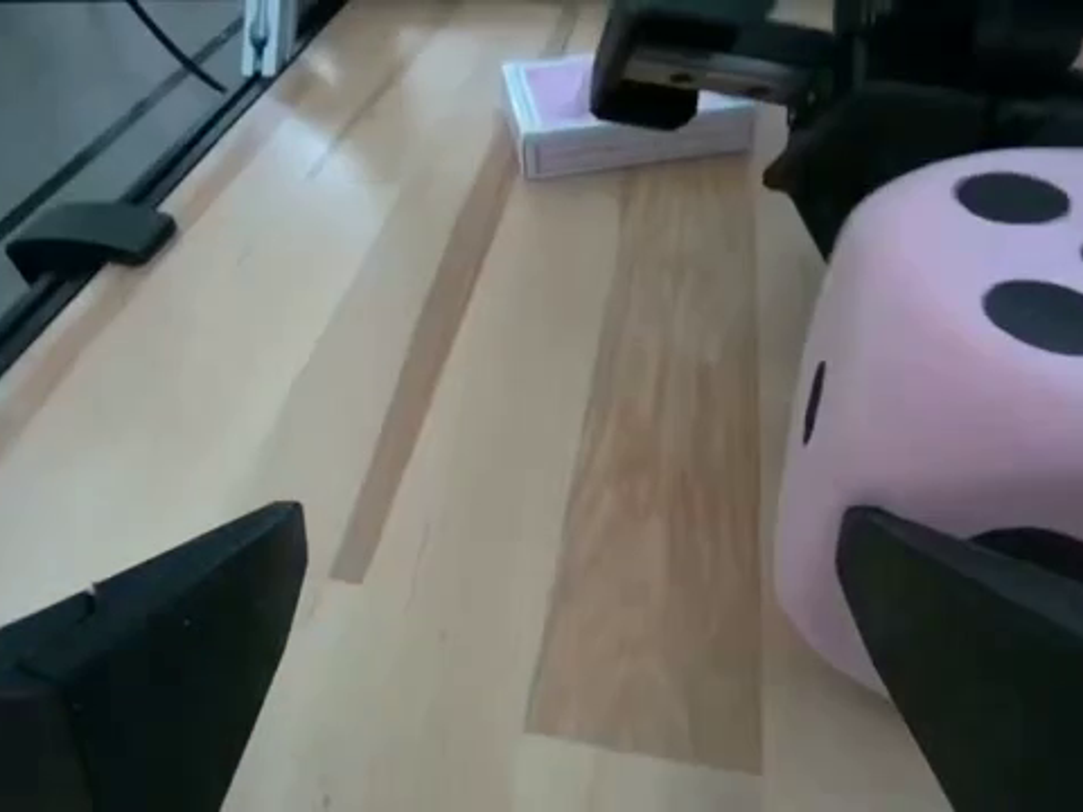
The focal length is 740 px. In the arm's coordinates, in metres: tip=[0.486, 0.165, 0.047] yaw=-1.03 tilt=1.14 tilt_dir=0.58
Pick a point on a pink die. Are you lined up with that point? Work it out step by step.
Pink die: at (1011, 404)
Where the gripper would land if lowered vertically: (585, 697)
Offset right in the image ≈ 0.055 m
Offset up in the image ≈ 0.002 m
Image right, in the arm's axes = (cos(yaw), sin(yaw)) = (cos(-1.03), sin(-1.03)) = (0.515, -0.857)
Image up, in the arm's axes = (-sin(yaw), cos(yaw)) = (0.857, 0.515)
Move = offset right · image right + offset up · image up = 0.055 · (0.515, -0.857) + 0.002 · (0.857, 0.515) = (0.030, -0.046) m
New position = tip + move = (0.486, 0.165) + (0.030, -0.046) = (0.516, 0.119) m
Length of the move = √(0.030² + (-0.046)²) = 0.055 m
Lined up (within 0.02 m)? 0.055 ≥ 0.02, so no
